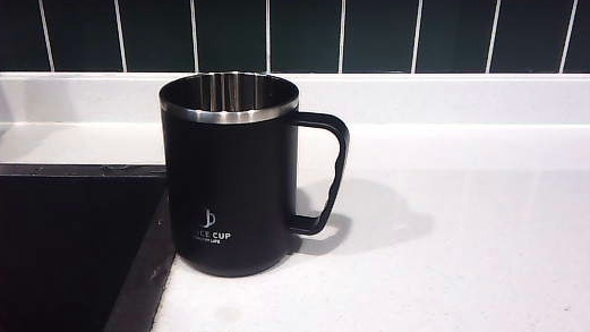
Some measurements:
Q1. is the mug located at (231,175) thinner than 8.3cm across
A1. nope

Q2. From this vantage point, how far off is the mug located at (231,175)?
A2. ~29.2cm

